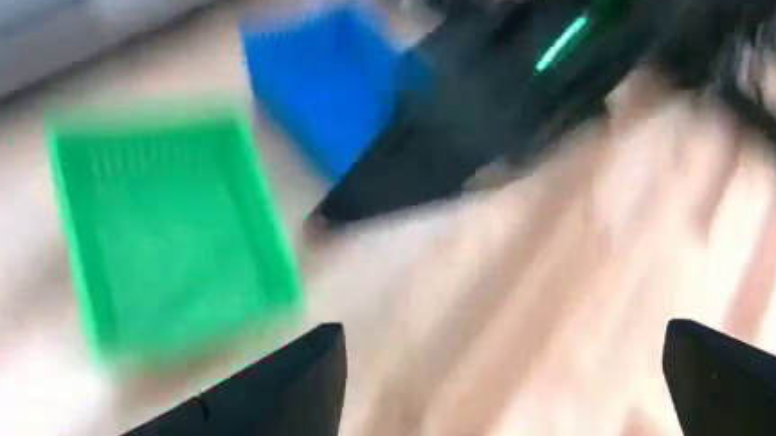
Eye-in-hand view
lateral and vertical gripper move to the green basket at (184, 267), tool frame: 193 millimetres left / 92 millimetres down
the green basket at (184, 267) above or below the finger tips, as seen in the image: above
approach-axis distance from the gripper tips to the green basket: 268 millimetres
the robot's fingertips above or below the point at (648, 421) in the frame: above
